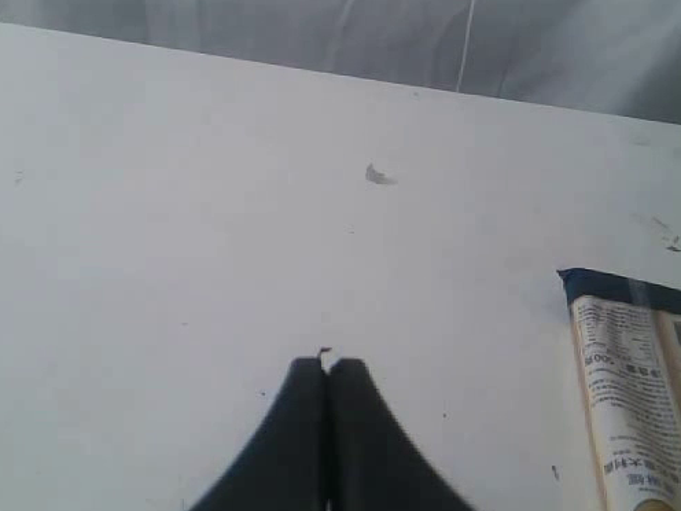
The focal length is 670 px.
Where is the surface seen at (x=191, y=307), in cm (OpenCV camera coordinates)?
(-8.2, 2.8, 37.2)

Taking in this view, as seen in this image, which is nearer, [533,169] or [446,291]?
[446,291]

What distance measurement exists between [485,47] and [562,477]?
584 mm

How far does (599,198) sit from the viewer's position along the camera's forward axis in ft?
1.813

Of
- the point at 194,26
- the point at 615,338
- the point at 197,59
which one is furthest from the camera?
the point at 194,26

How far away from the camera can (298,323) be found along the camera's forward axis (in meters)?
0.373

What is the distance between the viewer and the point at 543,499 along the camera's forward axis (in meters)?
0.305

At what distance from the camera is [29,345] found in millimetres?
333

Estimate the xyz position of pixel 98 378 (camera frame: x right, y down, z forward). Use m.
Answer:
(-0.115, 0.058, 0.323)

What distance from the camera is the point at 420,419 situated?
0.331 m

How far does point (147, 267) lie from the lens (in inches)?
15.54

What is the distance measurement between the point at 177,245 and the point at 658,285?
0.297 metres

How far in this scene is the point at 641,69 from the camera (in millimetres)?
774

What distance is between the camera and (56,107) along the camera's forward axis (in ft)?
1.825

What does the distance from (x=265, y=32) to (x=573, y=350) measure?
0.558 metres

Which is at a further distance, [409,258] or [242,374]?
[409,258]

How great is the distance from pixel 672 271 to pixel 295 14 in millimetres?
503

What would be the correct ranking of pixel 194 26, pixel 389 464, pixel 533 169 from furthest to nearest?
pixel 194 26 → pixel 533 169 → pixel 389 464

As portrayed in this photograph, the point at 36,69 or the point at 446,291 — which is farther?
the point at 36,69

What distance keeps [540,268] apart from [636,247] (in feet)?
0.296

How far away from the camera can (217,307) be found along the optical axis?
37.5 cm

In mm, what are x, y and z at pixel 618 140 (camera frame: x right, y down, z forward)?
(270, -112, 666)

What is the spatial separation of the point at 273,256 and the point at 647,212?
1.024ft
